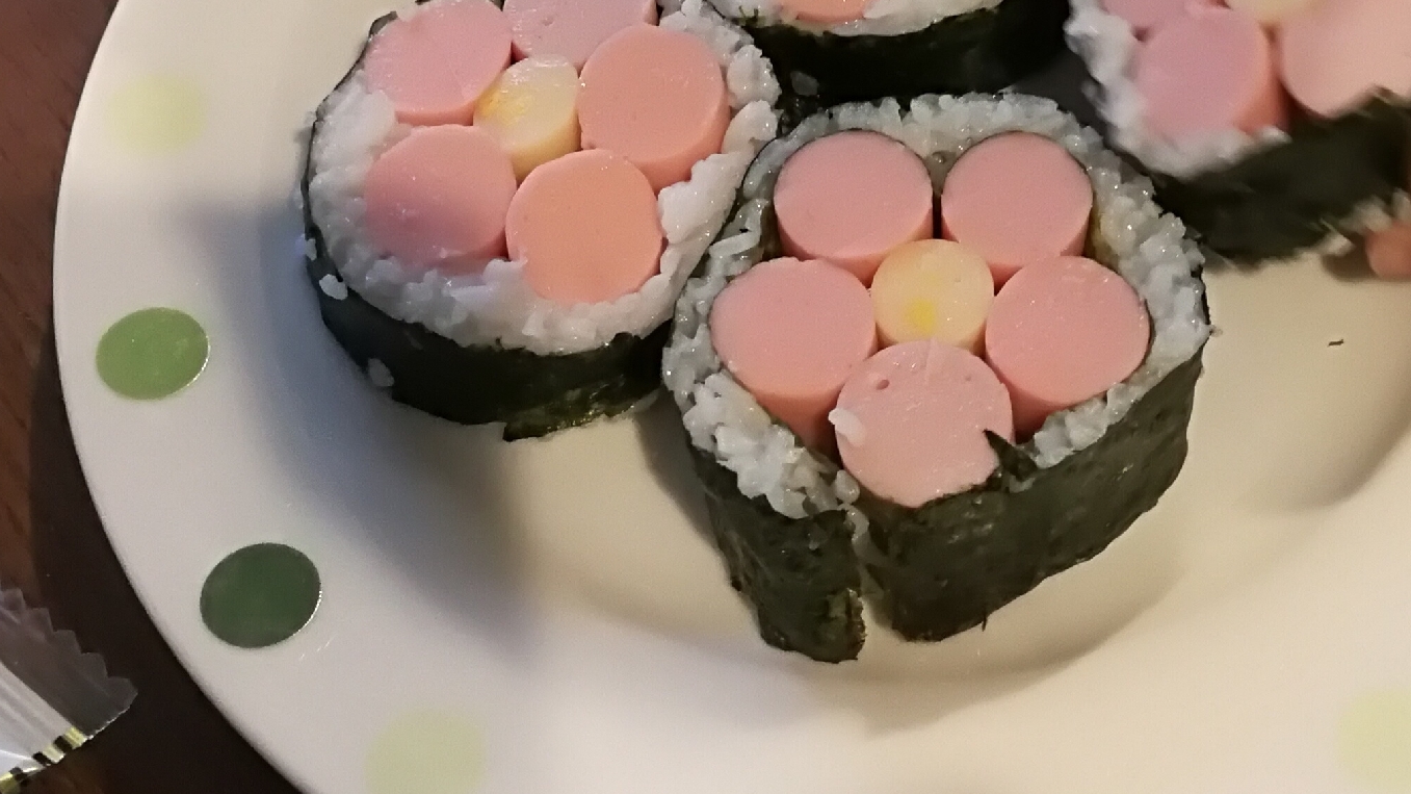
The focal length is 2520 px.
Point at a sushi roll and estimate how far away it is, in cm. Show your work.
Pixel: (934, 364)
Endpoints: (755, 618), (1096, 139)
Size in the image = √((1096 − 755)² + (618 − 139)²) = 588 px
Physical size ≈ 7.4 cm
Distance = focal length × physical size / size in the image = 2520 × 7.4 / 588 = 31.7 cm
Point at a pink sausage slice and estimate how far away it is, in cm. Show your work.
Pixel: (794, 337)
Endpoints: (782, 260), (811, 443)
Size in the image = √((811 − 782)² + (443 − 260)²) = 185 px
Physical size ≈ 2.4 cm
Distance = focal length × physical size / size in the image = 2520 × 2.4 / 185 = 32.7 cm
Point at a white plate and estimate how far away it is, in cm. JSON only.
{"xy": [578, 552], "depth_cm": 31.9}
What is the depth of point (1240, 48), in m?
0.334
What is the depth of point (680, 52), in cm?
34.4
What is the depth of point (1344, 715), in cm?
29.0
